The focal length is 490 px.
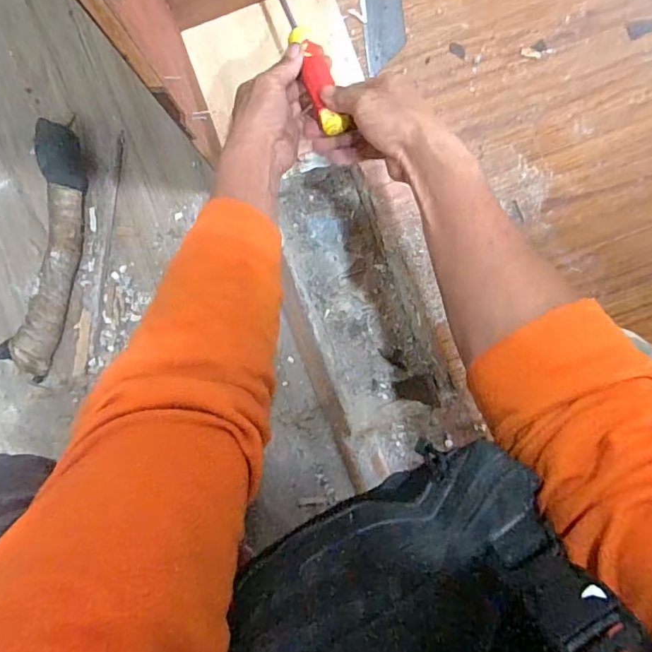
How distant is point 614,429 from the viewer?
0.863 ft

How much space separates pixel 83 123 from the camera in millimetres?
567

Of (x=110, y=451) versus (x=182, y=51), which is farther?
(x=182, y=51)

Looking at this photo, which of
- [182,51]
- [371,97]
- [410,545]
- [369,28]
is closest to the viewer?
[410,545]

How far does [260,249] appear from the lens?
0.360 m

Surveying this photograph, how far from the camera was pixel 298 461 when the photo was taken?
0.622 metres

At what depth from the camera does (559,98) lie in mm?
592

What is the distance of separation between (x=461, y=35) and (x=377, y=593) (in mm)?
602

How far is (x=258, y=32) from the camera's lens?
0.526 m

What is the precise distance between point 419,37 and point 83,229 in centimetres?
48.0

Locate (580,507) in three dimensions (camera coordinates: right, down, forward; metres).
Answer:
(0.125, 0.089, 0.260)

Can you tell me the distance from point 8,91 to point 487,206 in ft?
1.951

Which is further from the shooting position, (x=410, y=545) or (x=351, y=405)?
(x=351, y=405)

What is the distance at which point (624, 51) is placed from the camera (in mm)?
588

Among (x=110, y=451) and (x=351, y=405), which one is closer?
(x=110, y=451)

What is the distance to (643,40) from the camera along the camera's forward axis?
58.9 cm

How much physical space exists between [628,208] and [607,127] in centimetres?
10.1

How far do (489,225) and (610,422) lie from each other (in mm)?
148

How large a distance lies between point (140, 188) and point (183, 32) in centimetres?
18.9

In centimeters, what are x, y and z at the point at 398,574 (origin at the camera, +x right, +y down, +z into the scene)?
(3.6, 12.8, 27.0)

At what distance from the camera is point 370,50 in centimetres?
57.4

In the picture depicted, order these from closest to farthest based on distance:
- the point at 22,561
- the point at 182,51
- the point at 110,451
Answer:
the point at 22,561 → the point at 110,451 → the point at 182,51

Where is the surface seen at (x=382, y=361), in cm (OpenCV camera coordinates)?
(7.3, 4.4, 66.1)
